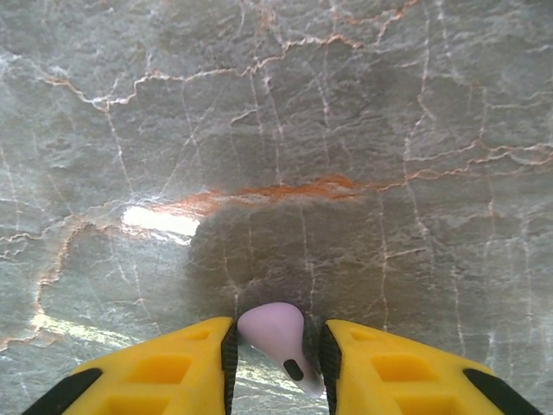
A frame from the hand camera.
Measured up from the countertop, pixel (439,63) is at 0 inches.
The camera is 3 inches above the countertop.
